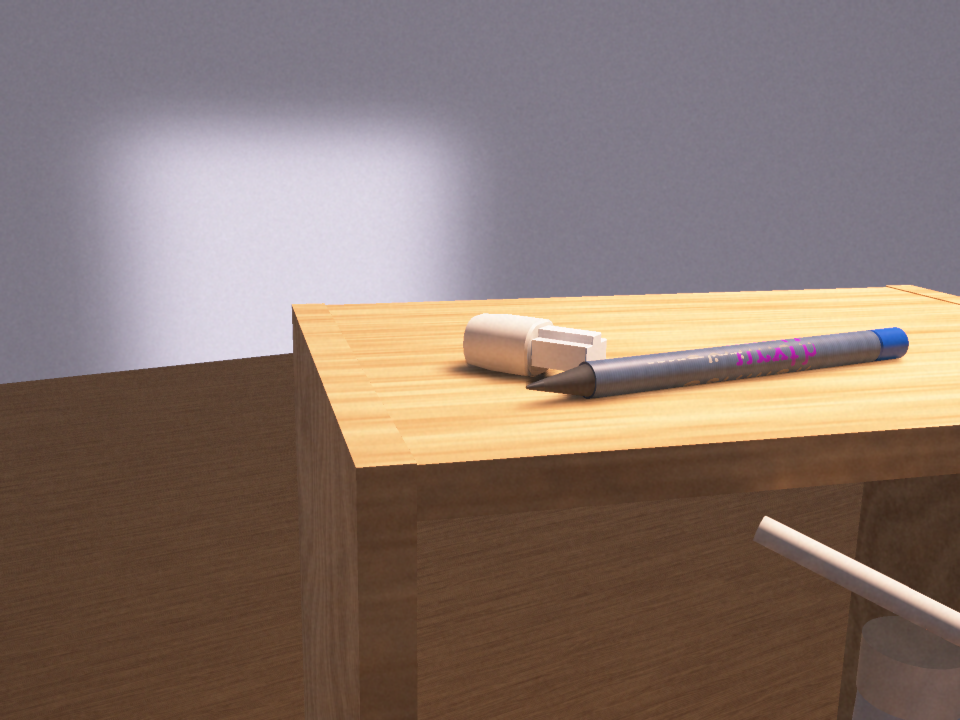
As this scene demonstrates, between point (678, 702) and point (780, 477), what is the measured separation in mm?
1947

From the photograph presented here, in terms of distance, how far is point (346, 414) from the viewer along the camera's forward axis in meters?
0.208

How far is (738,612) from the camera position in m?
2.366

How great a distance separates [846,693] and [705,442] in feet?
0.969

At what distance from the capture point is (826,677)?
2.091 m

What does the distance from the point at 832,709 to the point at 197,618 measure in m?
1.430

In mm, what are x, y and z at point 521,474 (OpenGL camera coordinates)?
(8, -22, -185)

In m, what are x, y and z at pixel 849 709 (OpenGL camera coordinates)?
(0.164, -0.155, -0.430)

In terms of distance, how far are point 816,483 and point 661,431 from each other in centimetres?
3.5

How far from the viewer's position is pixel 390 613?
0.605 ft

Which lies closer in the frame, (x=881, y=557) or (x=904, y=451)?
(x=904, y=451)

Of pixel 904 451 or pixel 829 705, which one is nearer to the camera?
pixel 904 451

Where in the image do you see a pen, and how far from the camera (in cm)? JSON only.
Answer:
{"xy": [724, 363], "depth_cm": 23.6}

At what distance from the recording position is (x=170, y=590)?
2435mm

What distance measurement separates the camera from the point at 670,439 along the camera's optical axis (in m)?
0.196

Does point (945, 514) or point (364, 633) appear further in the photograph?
point (945, 514)

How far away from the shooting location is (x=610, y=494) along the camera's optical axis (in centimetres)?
19.1

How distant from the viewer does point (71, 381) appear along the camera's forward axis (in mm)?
4364
